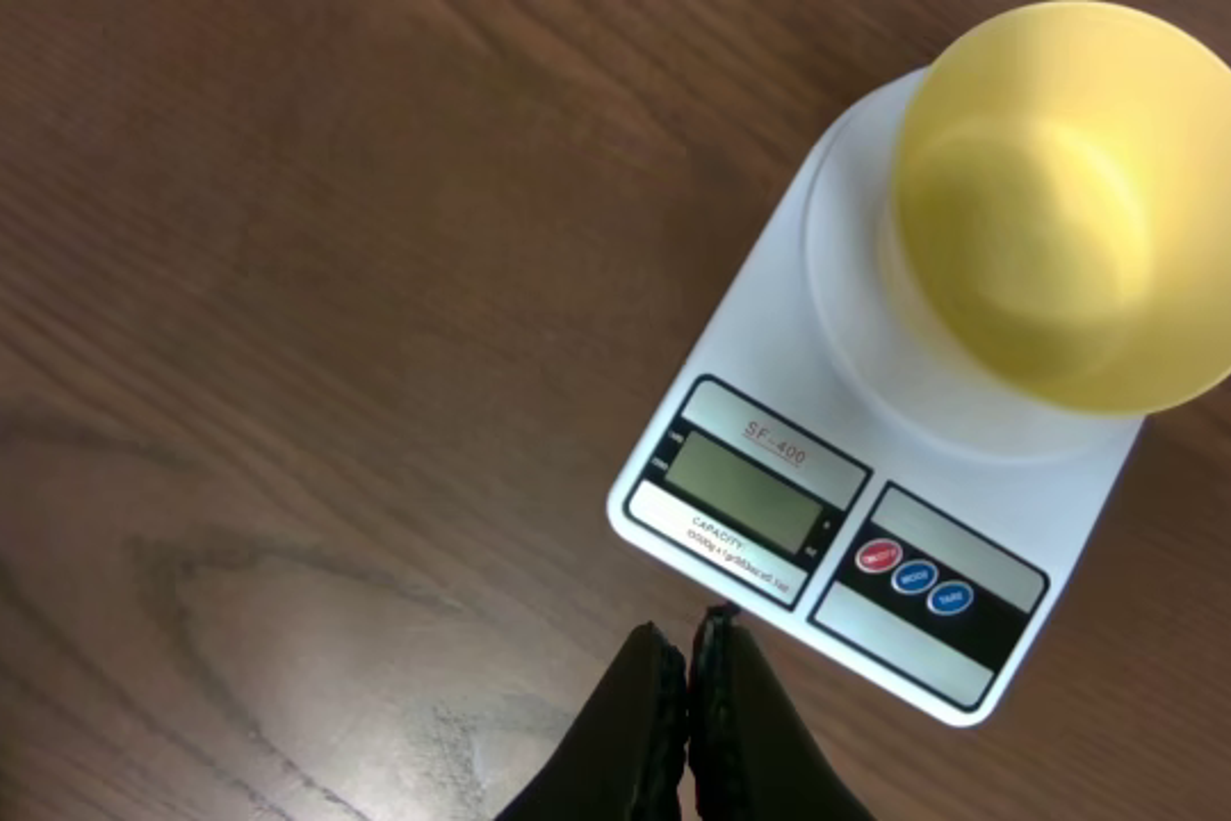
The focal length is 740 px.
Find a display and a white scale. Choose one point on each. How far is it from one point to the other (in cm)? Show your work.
Display: at (714, 475), depth ≈ 24.9 cm
White scale: at (871, 493), depth ≈ 25.1 cm
Gap across the image ≈ 5.4 cm
Depth gap = 25.1 - 24.9 = 0.2 cm
Total distance = √(gap across the image² + depth gap²) = √(5.4² + 0.2²) = 5.4 cm
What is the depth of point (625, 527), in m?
0.25
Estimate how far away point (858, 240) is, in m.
0.24
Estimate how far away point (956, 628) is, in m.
0.25
